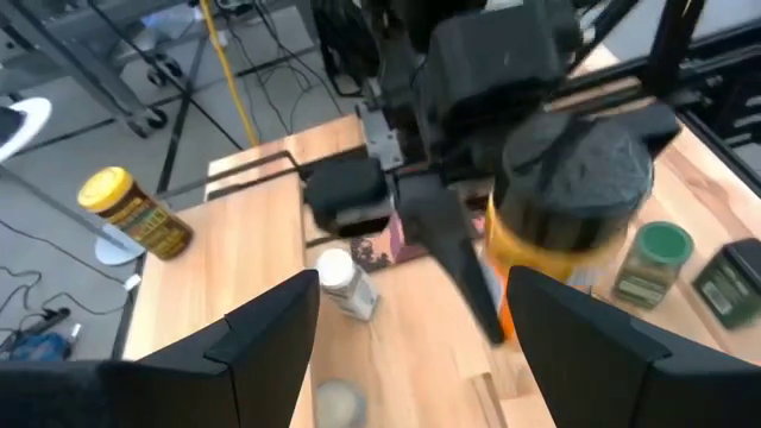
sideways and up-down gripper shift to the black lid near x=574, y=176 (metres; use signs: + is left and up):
[-0.048, 0.027]
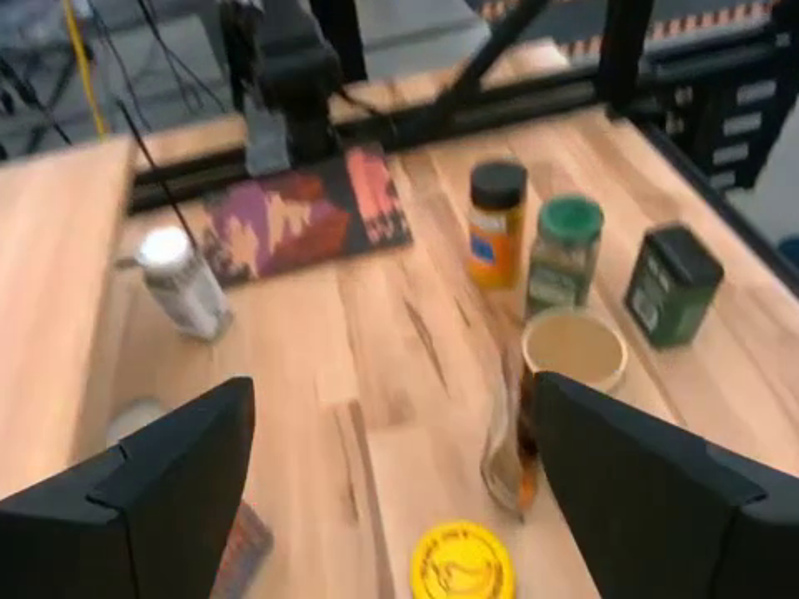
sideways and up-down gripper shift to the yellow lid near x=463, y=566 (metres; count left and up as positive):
[-0.042, -0.143]
